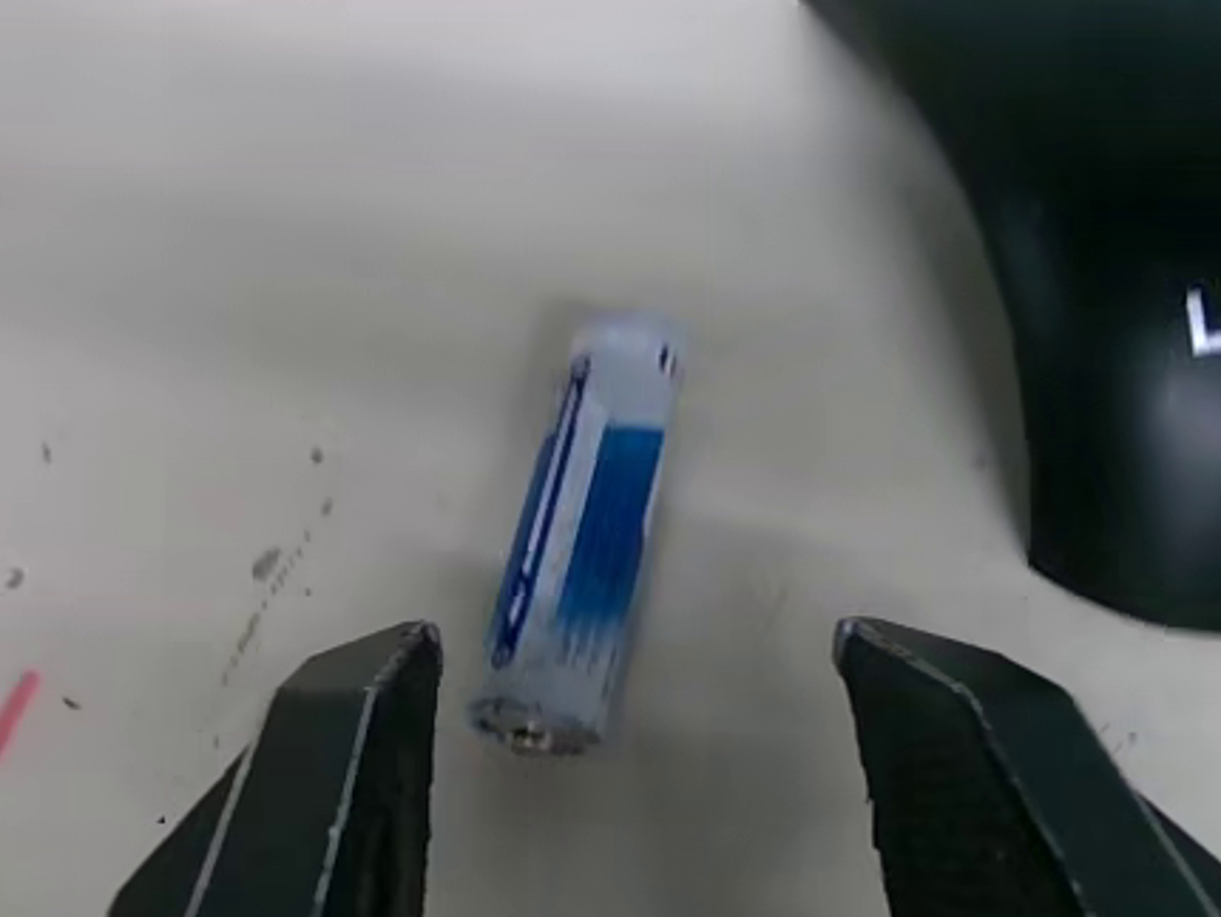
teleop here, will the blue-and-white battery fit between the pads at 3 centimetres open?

Yep

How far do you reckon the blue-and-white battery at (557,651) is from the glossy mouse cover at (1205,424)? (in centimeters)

7.0

